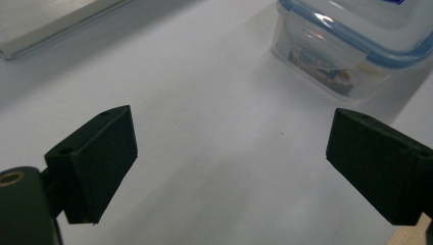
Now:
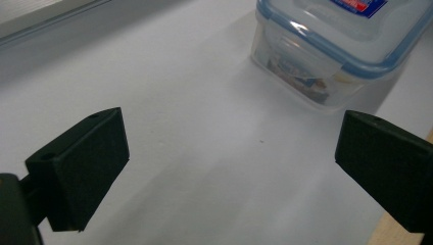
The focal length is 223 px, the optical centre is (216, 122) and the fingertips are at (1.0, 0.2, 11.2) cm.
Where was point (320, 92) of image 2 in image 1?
[343, 83]
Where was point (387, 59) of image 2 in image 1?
[418, 47]
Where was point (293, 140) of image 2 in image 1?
[314, 132]
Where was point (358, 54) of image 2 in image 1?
[385, 43]
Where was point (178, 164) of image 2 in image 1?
[199, 155]
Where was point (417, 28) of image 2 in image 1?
out of view
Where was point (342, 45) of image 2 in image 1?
[368, 34]
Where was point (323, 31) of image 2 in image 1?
[347, 20]
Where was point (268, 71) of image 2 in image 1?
[289, 64]
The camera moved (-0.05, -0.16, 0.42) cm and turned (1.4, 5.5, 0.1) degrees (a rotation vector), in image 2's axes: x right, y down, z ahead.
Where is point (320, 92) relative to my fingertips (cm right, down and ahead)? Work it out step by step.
Match in image 1: (343, 83)
Lens distortion: small
With the camera's turn undone = (343, 83) rotated by (-1.4, -5.5, -0.1) degrees = (316, 90)
Disparity in x = 316 - 320 = -4 px, too small to triangulate
Depth by eye ≈ 15.1 cm
Right of the camera = (x - centre x) * depth / focal length = (320 - 216) * 15.1 / 223 = 7.0 cm
Down from the camera = (y - centre y) * depth / focal length = (92 - 122) * 15.1 / 223 = -2.0 cm
From the fingertips = (right, down, depth) - fingertips = (7.0, -2.0, 15.1) - (1.0, 0.2, 11.2) = (6.0, -2.2, 3.9) cm
Is that point where the fingertips would close? no
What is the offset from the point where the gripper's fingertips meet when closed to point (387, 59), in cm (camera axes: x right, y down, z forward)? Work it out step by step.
Match in image 1: (418, 47)
Lens distortion: small
With the camera's turn undone = (418, 47) rotated by (-1.4, -5.5, -0.1) degrees = (381, 58)
Disparity in x = 381 - 387 = -6 px, too small to triangulate
Depth by eye ≈ 12.0 cm
Right of the camera = (x - centre x) * depth / focal length = (387 - 216) * 12.0 / 223 = 9.2 cm
Down from the camera = (y - centre y) * depth / focal length = (59 - 122) * 12.0 / 223 = -3.4 cm
From the fingertips = (right, down, depth) - fingertips = (9.2, -3.4, 12.0) - (1.0, 0.2, 11.2) = (8.2, -3.6, 0.8) cm
Is that point where the fingertips would close? no
